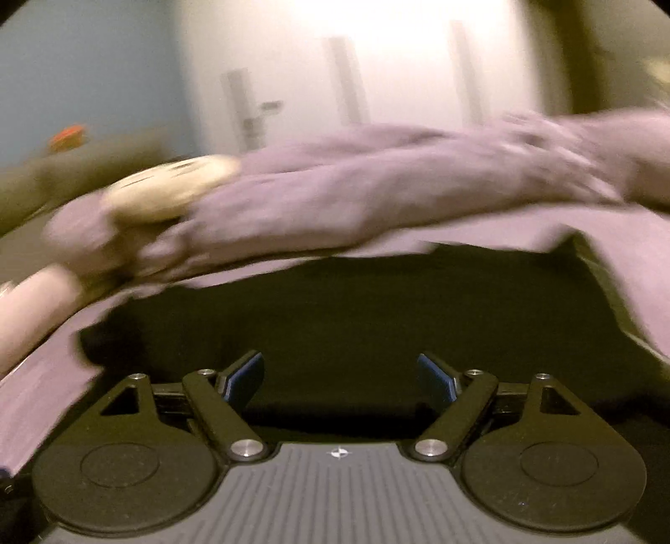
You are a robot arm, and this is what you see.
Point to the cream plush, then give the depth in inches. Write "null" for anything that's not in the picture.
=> <168, 188>, 21 inches
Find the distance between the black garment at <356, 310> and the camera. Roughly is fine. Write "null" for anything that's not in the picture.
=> 12 inches
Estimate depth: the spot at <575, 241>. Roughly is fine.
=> 10 inches
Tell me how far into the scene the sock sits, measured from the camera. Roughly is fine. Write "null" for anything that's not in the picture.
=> null
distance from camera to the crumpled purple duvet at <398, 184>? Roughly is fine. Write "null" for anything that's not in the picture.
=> 19 inches
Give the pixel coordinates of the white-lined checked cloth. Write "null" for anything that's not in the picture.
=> null
